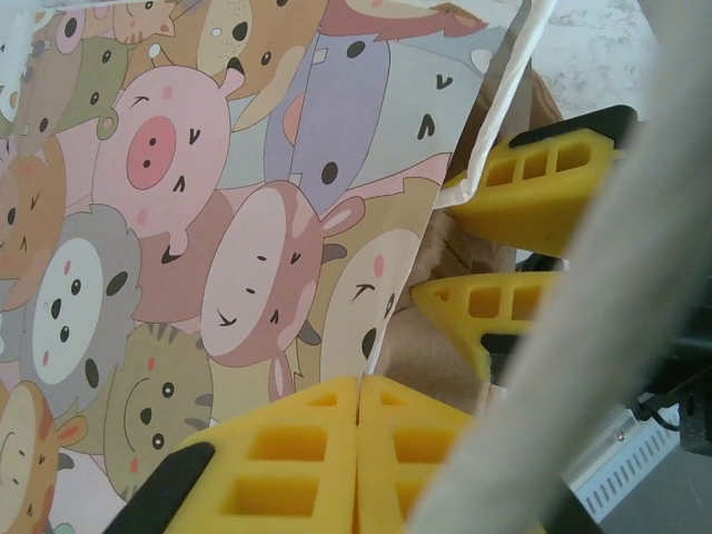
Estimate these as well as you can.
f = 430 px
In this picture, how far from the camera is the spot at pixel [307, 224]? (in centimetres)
The depth is 14.7 centimetres.
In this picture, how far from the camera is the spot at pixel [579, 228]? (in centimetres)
The depth is 15.0 centimetres.
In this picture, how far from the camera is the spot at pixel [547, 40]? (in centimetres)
The depth is 52.1 centimetres.
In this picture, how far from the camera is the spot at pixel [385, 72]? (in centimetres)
The depth is 14.3 centimetres.
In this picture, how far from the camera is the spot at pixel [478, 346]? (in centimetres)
The depth is 12.4 centimetres.
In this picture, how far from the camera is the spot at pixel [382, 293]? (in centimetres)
The depth is 13.2 centimetres.
